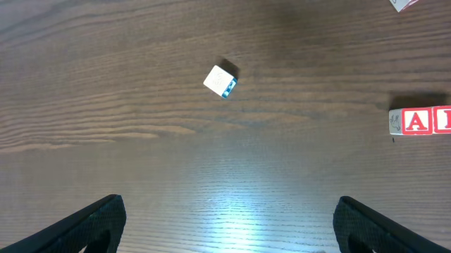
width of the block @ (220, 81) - 0.036 m.
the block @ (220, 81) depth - 0.296 m.
